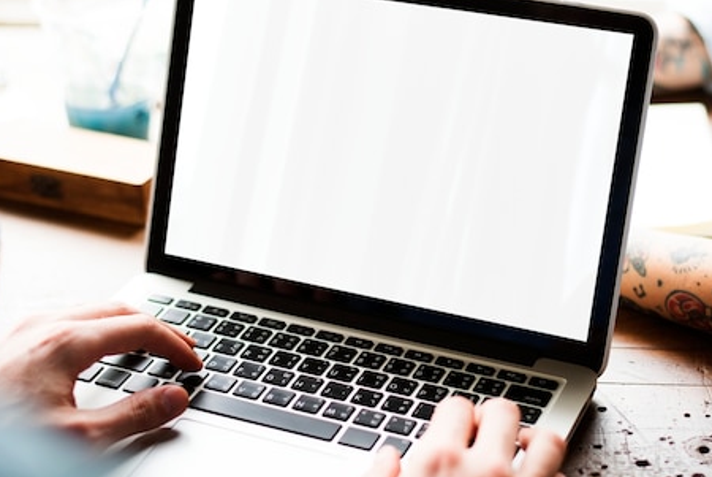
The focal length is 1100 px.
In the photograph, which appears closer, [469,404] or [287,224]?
[469,404]

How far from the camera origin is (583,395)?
71cm

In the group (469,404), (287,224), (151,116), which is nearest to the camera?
(469,404)

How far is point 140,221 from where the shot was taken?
0.95 m

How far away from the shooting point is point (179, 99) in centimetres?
81

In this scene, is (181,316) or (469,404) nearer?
(469,404)

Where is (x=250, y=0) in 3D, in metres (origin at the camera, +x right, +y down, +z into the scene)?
(-0.07, -0.17, 0.79)

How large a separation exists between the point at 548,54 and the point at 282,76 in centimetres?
19

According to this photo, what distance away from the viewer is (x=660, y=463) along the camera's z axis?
27.1 inches

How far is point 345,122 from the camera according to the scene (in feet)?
2.55

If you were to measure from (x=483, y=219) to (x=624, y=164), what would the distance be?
0.10 metres

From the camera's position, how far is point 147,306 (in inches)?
31.9

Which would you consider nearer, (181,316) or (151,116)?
(181,316)

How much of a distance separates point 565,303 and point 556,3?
0.20m

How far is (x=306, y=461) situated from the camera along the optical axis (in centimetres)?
68

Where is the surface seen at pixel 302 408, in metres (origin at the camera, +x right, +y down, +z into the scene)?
(-0.03, 0.11, 0.71)

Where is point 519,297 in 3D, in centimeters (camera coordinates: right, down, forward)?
(11, 4, 74)

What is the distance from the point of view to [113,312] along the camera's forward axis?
760 mm

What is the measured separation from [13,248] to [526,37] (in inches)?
18.3

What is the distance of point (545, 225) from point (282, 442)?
22 cm

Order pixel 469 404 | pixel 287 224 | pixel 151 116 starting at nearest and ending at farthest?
pixel 469 404, pixel 287 224, pixel 151 116

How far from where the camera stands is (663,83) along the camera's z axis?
1124 mm

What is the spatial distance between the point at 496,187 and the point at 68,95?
476 mm
